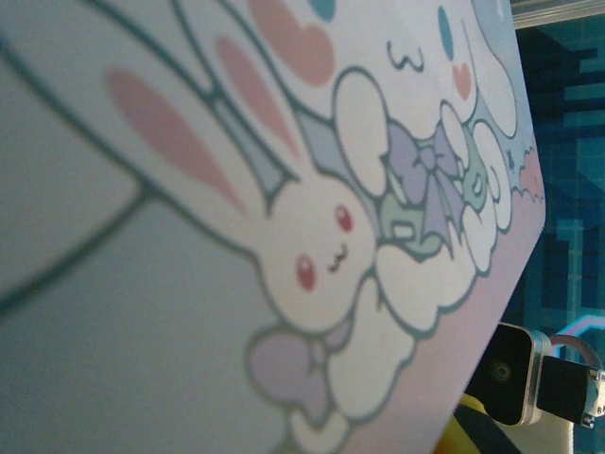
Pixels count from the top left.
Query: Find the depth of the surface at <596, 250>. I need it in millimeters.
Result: 555 mm
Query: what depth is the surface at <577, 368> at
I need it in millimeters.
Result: 149 mm
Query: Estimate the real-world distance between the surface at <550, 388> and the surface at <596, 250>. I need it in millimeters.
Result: 532 mm
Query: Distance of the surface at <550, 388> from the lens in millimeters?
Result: 151 mm
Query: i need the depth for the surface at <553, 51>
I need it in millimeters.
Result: 603 mm
